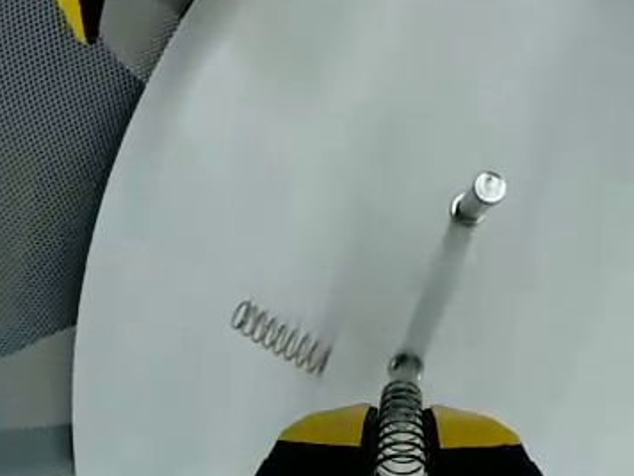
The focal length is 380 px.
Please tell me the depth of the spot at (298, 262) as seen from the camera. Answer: About 19.2 cm from the camera.
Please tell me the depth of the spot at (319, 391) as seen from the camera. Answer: About 18.5 cm from the camera.
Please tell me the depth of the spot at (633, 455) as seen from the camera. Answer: About 13.6 cm from the camera.
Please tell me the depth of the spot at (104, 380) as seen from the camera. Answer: About 22.4 cm from the camera.
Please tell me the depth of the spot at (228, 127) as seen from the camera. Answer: About 20.9 cm from the camera.
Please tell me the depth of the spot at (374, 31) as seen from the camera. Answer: About 19.3 cm from the camera.
